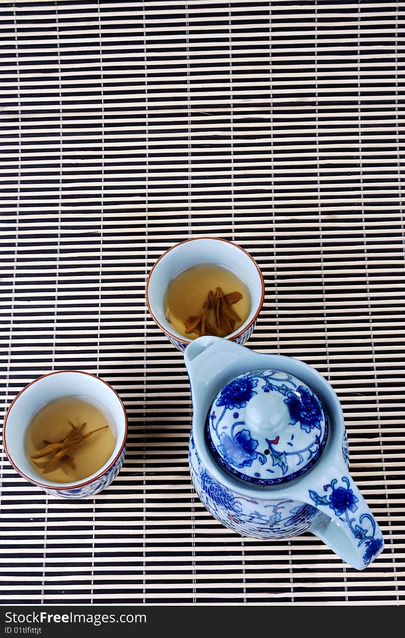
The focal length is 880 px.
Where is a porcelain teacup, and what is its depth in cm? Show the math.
Pixel: (196, 258)
Endpoints: (147, 287), (261, 276)
Size in pixels = √((261 − 147)² + (287 − 276)²) = 115 px
Real size ≈ 7.5 cm
Depth = focal length × real size ÷ size in pixels = 880 × 7.5 ÷ 115 = 57.4 cm
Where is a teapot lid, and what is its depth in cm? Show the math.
Pixel: (266, 427)
Endpoints: (206, 422), (326, 432)
Size in pixels = √((326 − 206)² + (432 − 422)²) = 120 px
Real size ≈ 6.2 cm
Depth = focal length × real size ÷ size in pixels = 880 × 6.2 ÷ 120 = 45.5 cm
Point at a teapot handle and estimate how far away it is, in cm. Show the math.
Pixel: (343, 518)
Endpoints: (310, 472), (368, 563)
Size in pixels = √((368 − 310)² + (563 − 472)²) = 108 px
Real size ≈ 5.4 cm
Depth = focal length × real size ÷ size in pixels = 880 × 5.4 ÷ 108 = 44.0 cm
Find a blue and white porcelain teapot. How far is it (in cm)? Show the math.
Pixel: (274, 450)
Endpoints: (193, 341), (360, 568)
Size in pixels = √((360 − 193)² + (568 − 341)²) = 282 px
Real size ≈ 14.6 cm
Depth = focal length × real size ÷ size in pixels = 880 × 14.6 ÷ 282 = 45.6 cm
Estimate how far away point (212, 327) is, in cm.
58.1
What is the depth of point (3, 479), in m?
0.59
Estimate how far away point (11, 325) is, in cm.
63.4
